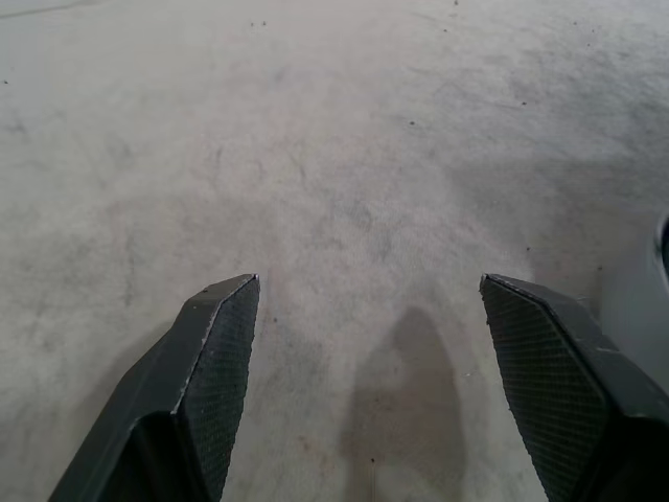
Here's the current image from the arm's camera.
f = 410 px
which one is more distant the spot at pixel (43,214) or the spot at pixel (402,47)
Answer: the spot at pixel (402,47)
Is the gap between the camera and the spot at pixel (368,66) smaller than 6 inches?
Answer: nope
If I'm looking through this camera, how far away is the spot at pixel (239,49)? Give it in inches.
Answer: roughly 7.9 inches
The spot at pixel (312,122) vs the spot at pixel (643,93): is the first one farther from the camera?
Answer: nope
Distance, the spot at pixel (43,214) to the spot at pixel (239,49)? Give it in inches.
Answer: roughly 4.9 inches
